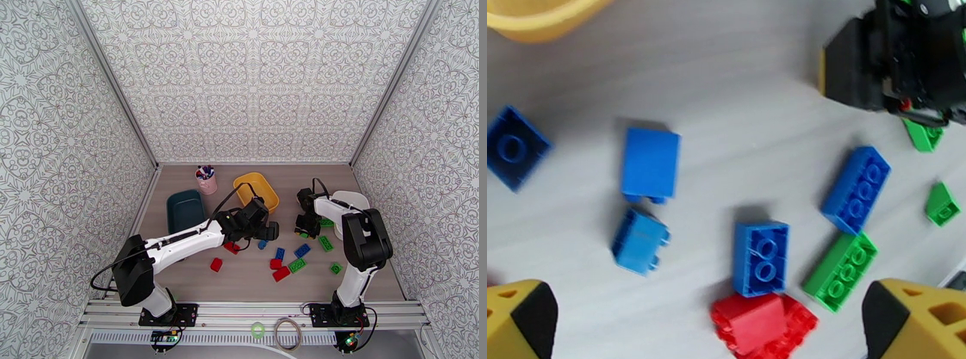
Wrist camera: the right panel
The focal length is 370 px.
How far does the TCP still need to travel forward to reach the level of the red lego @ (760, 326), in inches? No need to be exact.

3 inches.

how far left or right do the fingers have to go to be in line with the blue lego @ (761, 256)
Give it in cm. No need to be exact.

4 centimetres to the right.

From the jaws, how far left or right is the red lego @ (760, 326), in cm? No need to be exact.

4 centimetres to the right.

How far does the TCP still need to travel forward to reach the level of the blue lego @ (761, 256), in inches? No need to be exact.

4 inches.

